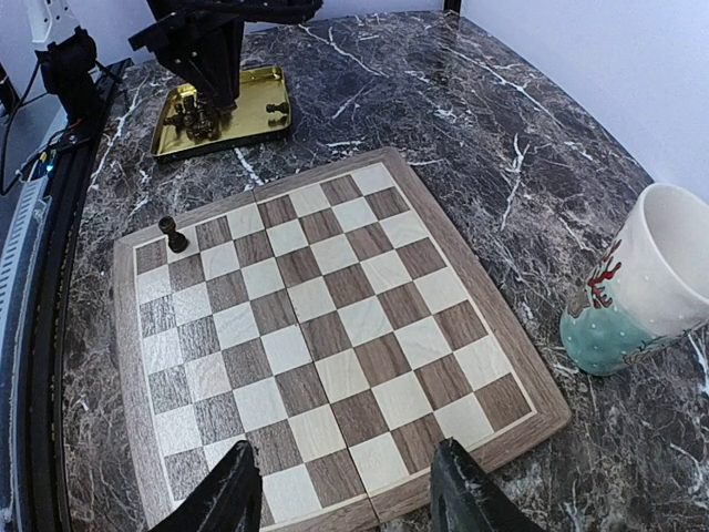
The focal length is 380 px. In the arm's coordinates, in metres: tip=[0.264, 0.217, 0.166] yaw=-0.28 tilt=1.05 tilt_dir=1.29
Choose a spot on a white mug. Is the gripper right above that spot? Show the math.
White mug: at (643, 277)
Where the gripper would land: (346, 480)
Error right in the picture ≈ 0.167 m
Error up in the picture ≈ 0.080 m
Picture right, in the arm's axes = (cos(yaw), sin(yaw)) = (cos(-0.28), sin(-0.28)) = (0.961, -0.276)
Picture up, in the arm's axes = (-sin(yaw), cos(yaw)) = (0.276, 0.961)
Move = error right · picture right + error up · picture up = 0.167 · (0.961, -0.276) + 0.080 · (0.276, 0.961) = (0.183, 0.031) m
Target = tip + move = (0.264, 0.217) + (0.183, 0.031) = (0.447, 0.248) m
Distance to move = √(0.183² + 0.031²) = 0.186 m
Lined up (within 0.02 m)? 0.186 ≥ 0.02, so no
